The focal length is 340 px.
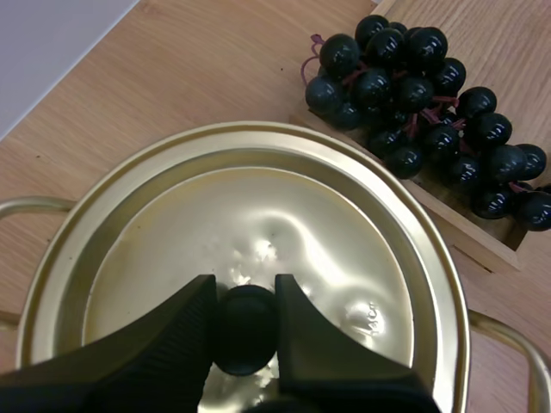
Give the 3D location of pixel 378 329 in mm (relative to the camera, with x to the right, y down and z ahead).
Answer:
(38, 50, 131)

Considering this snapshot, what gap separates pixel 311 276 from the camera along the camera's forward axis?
13.3cm

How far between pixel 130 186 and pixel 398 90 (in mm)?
138

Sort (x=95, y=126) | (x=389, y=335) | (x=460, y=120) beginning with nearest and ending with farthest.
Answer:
1. (x=389, y=335)
2. (x=460, y=120)
3. (x=95, y=126)

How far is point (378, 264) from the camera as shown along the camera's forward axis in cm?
13.8

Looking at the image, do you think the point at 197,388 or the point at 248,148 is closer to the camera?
the point at 197,388

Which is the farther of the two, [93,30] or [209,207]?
[93,30]

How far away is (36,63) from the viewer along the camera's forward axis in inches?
8.95

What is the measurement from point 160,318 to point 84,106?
0.640 ft

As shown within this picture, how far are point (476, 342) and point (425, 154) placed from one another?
11.9 cm

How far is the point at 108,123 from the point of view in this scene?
0.222m

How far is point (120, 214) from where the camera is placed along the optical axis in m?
0.138

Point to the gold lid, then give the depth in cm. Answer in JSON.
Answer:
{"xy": [284, 224], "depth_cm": 13.8}

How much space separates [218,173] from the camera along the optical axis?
0.145 metres

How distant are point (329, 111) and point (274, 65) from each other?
7.8 centimetres

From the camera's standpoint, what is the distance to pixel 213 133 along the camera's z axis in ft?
0.471

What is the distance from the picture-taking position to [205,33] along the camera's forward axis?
0.781 feet

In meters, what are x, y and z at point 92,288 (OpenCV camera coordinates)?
(-0.077, 0.035, 0.135)
